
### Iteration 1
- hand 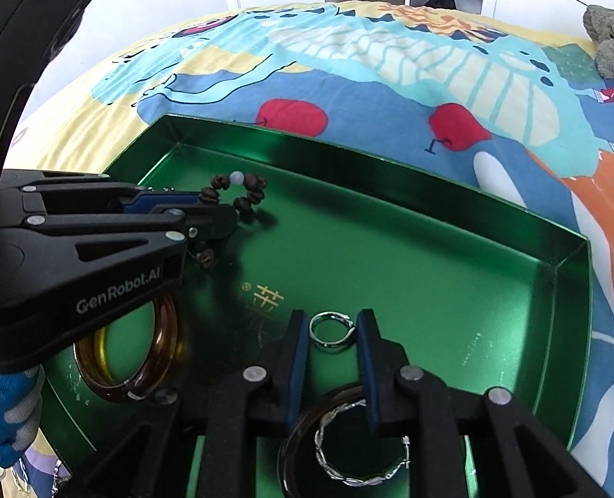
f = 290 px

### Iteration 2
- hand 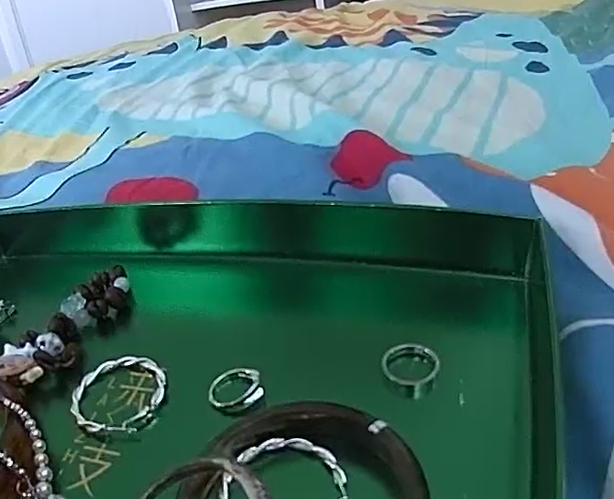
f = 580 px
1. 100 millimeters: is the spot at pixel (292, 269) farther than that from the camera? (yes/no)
Yes.
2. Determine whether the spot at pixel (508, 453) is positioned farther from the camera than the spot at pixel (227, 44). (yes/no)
No.
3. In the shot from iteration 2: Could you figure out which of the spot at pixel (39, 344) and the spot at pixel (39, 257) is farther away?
The spot at pixel (39, 257).
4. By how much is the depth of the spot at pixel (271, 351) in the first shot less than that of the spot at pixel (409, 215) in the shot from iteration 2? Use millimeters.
148 millimeters.
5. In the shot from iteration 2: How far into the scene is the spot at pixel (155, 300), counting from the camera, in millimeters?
257 millimeters.
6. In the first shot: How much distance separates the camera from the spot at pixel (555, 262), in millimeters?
120 millimeters.
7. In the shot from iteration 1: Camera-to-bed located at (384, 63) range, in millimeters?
263 millimeters.
